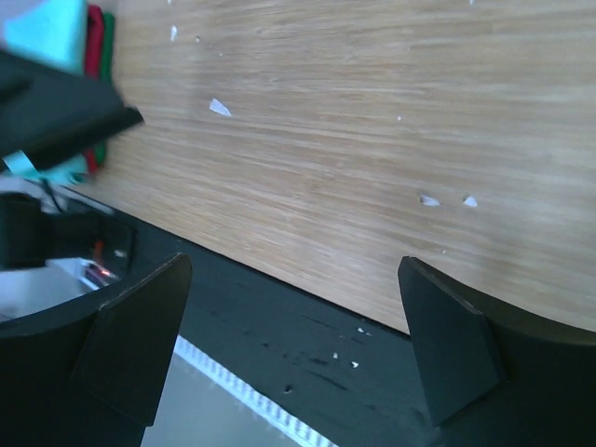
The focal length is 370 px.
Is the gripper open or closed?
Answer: The gripper is open.
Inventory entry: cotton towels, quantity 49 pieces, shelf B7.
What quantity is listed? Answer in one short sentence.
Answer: The listed quantity is 49 pieces.
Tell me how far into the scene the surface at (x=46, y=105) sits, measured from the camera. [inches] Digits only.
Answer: 6.2
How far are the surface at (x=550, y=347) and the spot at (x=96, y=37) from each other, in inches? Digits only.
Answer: 22.6
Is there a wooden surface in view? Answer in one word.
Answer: Yes
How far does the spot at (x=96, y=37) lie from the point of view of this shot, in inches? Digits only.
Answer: 18.5
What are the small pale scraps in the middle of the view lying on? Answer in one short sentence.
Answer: They are lying on a wood-grain surface.
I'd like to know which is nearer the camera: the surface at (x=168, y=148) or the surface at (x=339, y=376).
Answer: surface at (x=339, y=376)
